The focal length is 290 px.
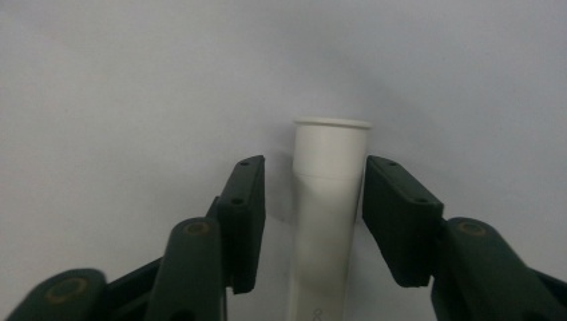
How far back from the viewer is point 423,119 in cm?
11.8

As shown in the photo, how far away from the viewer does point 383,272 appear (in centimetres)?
12.2

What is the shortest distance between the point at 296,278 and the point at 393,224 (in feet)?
0.13

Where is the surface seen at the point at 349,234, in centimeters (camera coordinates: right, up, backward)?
(2.2, -2.4, -9.6)

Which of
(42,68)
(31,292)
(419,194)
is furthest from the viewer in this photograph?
(42,68)

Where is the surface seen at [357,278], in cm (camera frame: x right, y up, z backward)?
(3.1, -5.0, -12.2)

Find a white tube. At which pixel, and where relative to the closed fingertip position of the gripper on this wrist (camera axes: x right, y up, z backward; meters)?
[330,216], offset (0.007, -0.012, 0.017)

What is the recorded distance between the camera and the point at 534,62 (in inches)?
4.65

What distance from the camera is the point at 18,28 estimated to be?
109mm

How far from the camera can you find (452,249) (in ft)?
0.20

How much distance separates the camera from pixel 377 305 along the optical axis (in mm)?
123

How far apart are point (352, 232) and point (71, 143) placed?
11.1cm

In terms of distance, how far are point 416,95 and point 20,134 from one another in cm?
15.6

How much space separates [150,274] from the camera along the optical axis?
63 mm

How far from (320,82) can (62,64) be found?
3.92 inches

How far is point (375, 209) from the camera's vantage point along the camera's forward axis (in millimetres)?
87

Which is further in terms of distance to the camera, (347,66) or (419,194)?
(347,66)

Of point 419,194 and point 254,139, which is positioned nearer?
point 419,194
